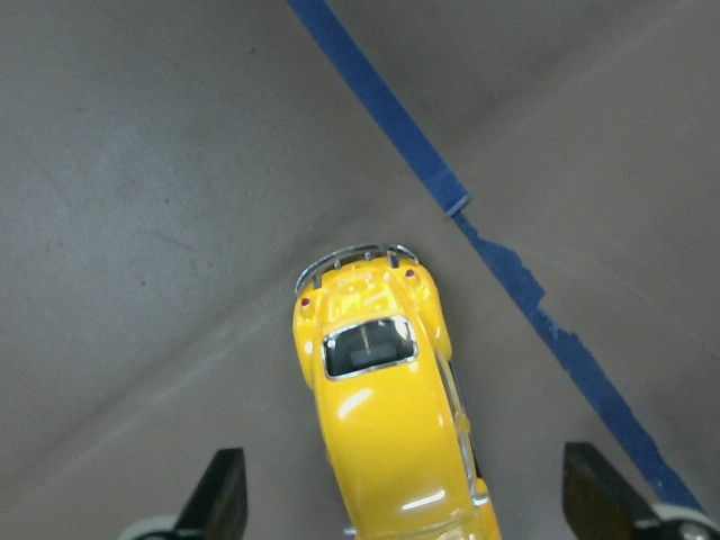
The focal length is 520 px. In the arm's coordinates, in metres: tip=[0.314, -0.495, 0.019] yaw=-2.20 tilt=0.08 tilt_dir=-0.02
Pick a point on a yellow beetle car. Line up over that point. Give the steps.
Yellow beetle car: at (374, 345)
Where the gripper would land: (400, 458)
Gap right in the image: about -0.008 m
Gap up in the image: about 0.036 m
Image right, in the arm's axes = (cos(yaw), sin(yaw)) = (cos(-2.20), sin(-2.20)) = (-0.589, -0.808)
Image up, in the arm's axes = (-sin(yaw), cos(yaw)) = (0.808, -0.589)
Move = gap right * image right + gap up * image up = -0.008 * (-0.589, -0.808) + 0.036 * (0.808, -0.589) = (0.034, -0.015) m
Target = tip + move = (0.314, -0.495) + (0.034, -0.015) = (0.348, -0.510) m
Distance to move = sqrt(0.034^2 + (-0.015)^2) = 0.037 m
Lined up before moving (within 0.02 m)? 0.037 >= 0.02, so no
